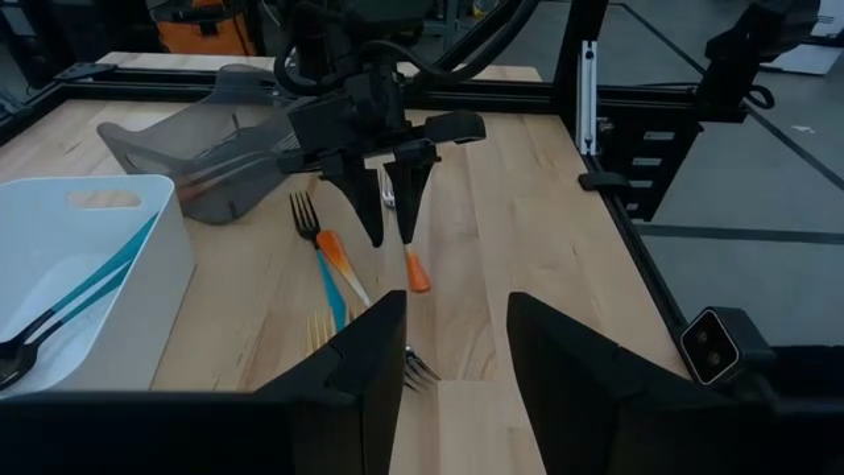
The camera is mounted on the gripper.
To bring the blue handle at x=332, y=292 horizontally closer to the blue-handled utensil at x=24, y=358, is moving it rightward in the image the wrong way? Format: JSON Answer: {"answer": "yes"}
Along the image's horizontal, which way should someone push the blue handle at x=332, y=292 to move it toward the blue-handled utensil at x=24, y=358, right or left? Format: JSON Answer: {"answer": "left"}
Once the photo is flipped left to right, which side of the frame holds the white bin at x=62, y=236, right or left? Format: JSON Answer: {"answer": "right"}
